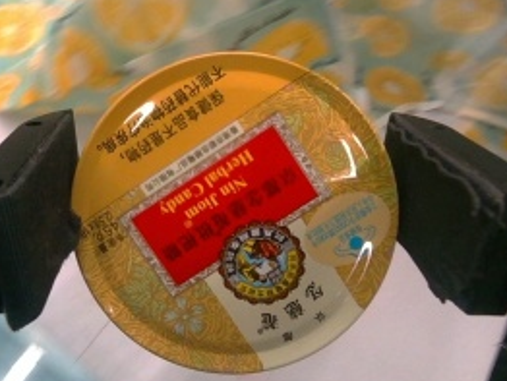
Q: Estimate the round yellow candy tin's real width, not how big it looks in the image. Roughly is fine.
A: 74 mm wide.
